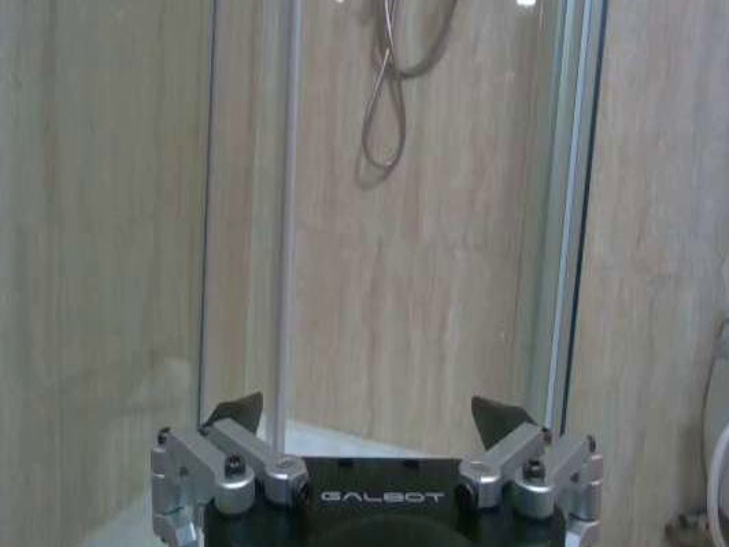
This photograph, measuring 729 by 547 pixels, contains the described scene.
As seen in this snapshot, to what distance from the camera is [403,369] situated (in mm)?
1250

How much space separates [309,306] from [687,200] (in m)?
0.980

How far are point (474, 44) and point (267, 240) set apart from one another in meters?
0.708

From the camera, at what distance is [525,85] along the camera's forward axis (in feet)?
3.819

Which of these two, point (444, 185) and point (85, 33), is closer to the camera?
point (85, 33)

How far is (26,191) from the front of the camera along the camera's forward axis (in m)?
0.598

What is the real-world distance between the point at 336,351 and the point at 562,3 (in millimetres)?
838

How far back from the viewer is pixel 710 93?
3.546 ft

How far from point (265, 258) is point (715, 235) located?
1156 mm

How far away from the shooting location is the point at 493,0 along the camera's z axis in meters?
1.173

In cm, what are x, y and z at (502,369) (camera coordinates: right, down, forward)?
(36.2, 18.9, 119.8)

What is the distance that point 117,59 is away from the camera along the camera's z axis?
0.718m

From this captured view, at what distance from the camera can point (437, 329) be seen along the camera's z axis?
48.32 inches

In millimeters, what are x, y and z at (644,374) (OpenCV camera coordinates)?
(691, 187, 1132)

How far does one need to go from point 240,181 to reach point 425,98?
0.542 m

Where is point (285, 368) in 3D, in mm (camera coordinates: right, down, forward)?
(-233, 208, 1318)

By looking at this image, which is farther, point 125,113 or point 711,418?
point 711,418

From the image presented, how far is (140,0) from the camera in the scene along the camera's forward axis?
0.727 meters

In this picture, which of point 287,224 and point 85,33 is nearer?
point 85,33

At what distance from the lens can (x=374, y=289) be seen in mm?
1259

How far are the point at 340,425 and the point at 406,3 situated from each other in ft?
2.978
